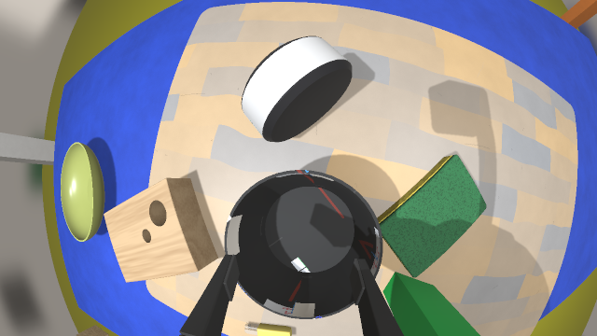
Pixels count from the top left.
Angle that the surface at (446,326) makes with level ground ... 90°
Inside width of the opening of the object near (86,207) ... 150 mm
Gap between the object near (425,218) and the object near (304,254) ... 9 mm
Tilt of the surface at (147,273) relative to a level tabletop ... 0°
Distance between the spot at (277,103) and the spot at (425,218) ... 146 mm
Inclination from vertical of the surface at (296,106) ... 0°
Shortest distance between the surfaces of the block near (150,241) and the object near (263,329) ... 82 mm
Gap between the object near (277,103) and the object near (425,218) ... 102 mm
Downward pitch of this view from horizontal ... 81°
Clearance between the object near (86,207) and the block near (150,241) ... 27 mm
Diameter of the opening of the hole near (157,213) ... 26 mm
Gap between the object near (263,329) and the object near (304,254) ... 67 mm
